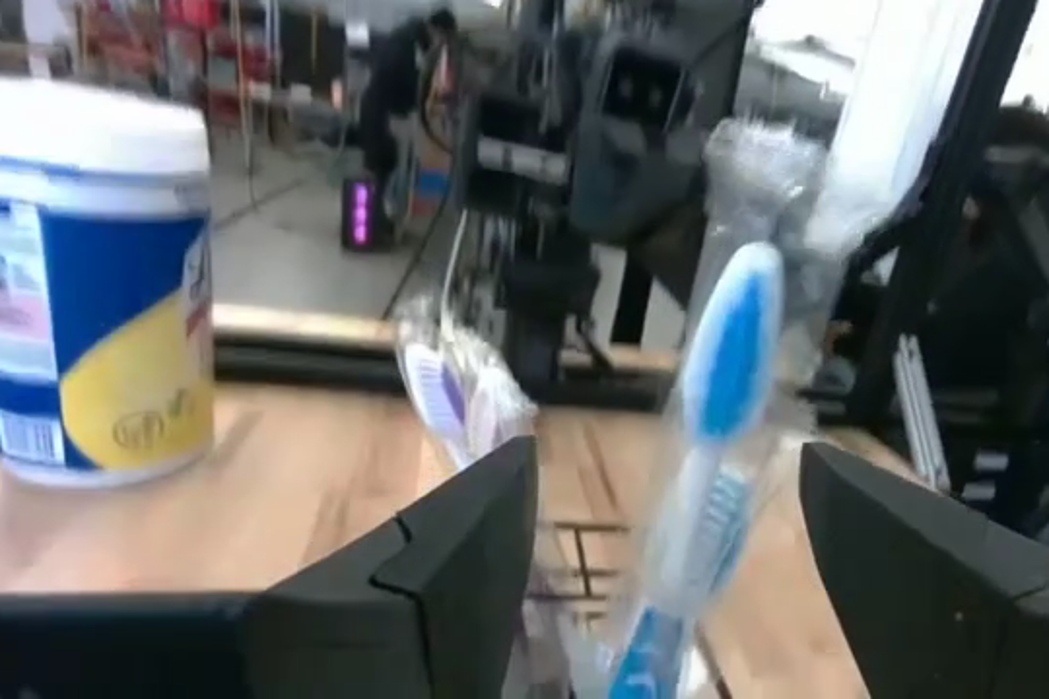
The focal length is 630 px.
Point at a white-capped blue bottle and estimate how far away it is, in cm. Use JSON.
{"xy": [100, 387], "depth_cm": 33.6}
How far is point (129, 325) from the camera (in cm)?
33.4
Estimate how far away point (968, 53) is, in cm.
55.2
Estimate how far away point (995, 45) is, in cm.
54.0
